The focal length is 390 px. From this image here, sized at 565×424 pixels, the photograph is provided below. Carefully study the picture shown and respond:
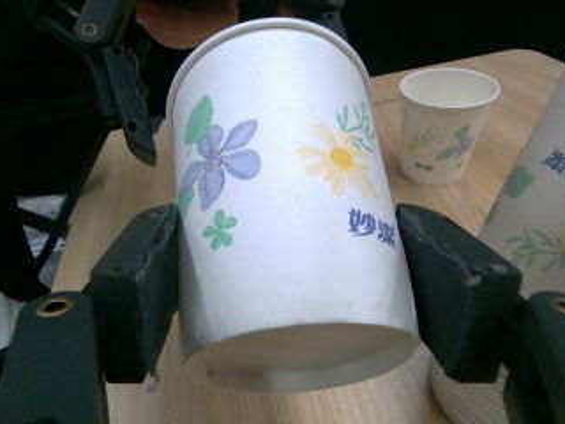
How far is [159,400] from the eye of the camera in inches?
8.76

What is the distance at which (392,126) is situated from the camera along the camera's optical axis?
0.43 metres

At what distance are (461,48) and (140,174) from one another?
0.82 m

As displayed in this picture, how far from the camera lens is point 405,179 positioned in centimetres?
35.9

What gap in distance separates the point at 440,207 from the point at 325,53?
265mm

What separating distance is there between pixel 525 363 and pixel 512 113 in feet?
1.42

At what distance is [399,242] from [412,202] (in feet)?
0.86

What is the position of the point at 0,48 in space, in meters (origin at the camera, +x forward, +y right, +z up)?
(0.238, -0.185, 0.108)

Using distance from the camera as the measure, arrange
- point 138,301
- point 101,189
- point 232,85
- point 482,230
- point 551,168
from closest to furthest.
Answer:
1. point 138,301
2. point 232,85
3. point 551,168
4. point 482,230
5. point 101,189

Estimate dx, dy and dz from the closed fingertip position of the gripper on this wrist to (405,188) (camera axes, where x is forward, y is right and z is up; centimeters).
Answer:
(23.6, 10.7, 2.8)

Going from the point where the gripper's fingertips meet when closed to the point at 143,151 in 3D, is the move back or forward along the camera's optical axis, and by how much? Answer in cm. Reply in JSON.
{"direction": "forward", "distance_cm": 2.1}

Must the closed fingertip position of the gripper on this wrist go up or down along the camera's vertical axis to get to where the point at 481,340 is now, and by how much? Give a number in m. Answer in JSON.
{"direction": "down", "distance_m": 0.016}

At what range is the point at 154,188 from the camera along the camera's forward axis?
0.39 m

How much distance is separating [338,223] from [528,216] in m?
0.08

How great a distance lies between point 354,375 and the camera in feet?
0.29

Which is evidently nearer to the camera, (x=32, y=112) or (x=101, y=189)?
(x=32, y=112)

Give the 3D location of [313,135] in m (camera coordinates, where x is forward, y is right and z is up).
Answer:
(0.081, 0.006, 0.016)

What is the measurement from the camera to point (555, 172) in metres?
0.11

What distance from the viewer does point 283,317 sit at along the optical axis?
0.07m

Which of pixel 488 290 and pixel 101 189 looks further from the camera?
pixel 101 189

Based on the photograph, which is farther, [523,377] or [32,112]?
[32,112]

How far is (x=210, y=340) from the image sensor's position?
70mm

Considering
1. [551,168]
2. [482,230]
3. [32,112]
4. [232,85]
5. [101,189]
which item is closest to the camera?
[232,85]

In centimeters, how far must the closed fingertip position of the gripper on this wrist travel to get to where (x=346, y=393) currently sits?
14.7

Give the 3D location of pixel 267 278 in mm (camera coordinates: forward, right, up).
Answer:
(69, -3, -12)

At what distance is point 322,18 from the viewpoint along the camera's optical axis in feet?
0.52
